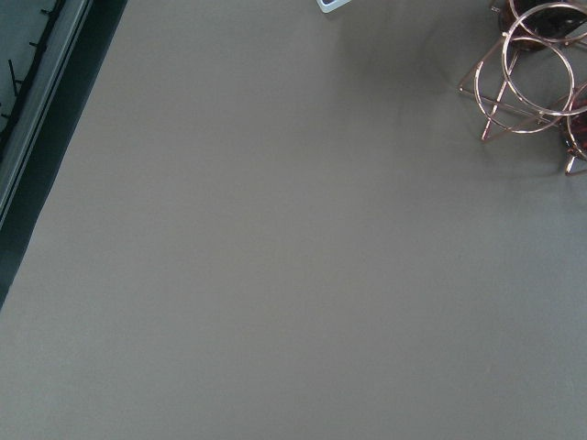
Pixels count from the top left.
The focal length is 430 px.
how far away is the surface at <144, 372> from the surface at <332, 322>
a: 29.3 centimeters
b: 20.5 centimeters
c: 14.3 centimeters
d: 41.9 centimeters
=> b
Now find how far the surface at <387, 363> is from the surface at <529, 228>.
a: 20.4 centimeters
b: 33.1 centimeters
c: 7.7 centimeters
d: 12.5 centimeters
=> a
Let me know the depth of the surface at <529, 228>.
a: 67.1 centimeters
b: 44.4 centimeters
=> b
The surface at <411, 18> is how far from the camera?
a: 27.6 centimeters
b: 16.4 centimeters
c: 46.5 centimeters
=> c
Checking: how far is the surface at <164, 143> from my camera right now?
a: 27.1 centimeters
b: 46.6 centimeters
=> b
